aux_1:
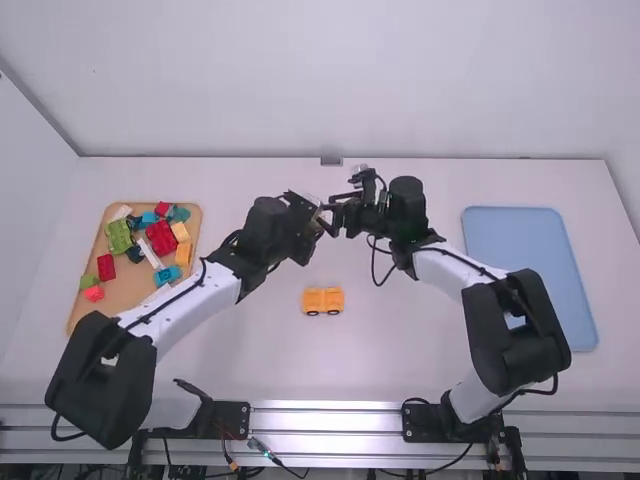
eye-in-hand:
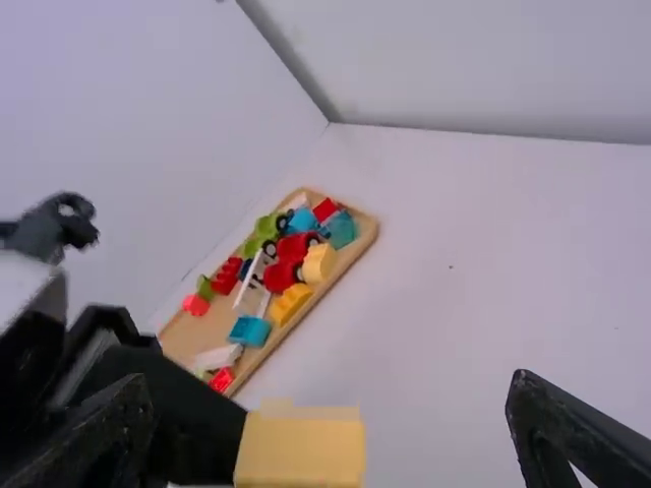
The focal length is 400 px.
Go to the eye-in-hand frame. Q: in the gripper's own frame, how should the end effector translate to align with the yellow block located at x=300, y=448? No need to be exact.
7 mm to the left, then 19 mm down
